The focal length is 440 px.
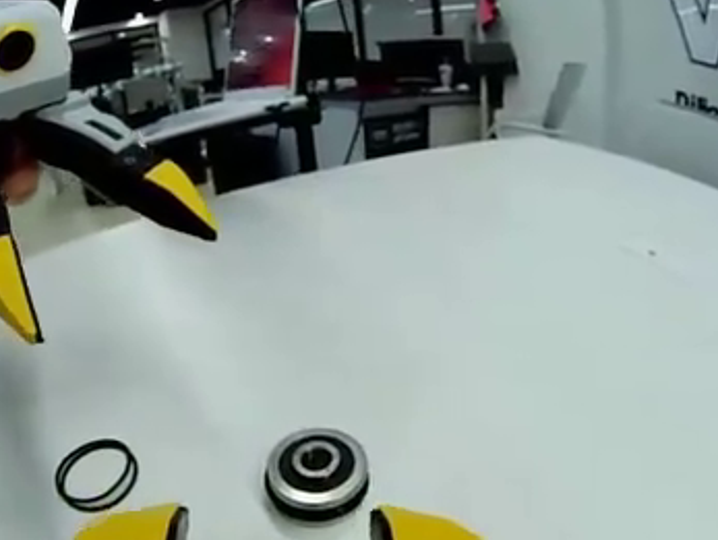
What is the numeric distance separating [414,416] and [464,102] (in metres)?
2.466

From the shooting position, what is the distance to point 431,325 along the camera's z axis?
28.8 cm

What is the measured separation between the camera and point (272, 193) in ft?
1.893

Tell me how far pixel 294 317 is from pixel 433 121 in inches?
88.38

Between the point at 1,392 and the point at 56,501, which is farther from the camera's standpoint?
the point at 1,392

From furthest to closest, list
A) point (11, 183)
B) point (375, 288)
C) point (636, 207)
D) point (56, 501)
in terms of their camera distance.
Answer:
point (636, 207) > point (375, 288) > point (11, 183) > point (56, 501)

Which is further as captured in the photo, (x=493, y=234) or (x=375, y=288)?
(x=493, y=234)

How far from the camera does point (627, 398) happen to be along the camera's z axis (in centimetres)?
21.7

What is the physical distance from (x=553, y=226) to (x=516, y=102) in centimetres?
220.3

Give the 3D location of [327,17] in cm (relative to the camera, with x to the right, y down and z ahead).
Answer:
(-21.2, -259.0, 396.4)

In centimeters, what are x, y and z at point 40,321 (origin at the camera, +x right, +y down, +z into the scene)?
(-26.5, 4.2, 29.5)

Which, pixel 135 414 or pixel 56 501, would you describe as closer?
pixel 56 501

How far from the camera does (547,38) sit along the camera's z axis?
6.564ft

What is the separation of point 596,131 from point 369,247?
208.5 cm

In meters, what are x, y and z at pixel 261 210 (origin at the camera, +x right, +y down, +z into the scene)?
(-0.116, -0.073, 0.516)

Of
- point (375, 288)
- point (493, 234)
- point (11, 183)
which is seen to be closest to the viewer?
point (11, 183)

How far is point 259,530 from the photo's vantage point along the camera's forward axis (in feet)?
0.499

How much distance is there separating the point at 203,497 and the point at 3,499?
110mm

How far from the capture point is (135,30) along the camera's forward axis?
4.348m

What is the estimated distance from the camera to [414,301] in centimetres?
31.7

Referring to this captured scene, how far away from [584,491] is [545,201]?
435mm

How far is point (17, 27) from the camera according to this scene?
14.1cm

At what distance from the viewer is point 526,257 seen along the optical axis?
0.384 m
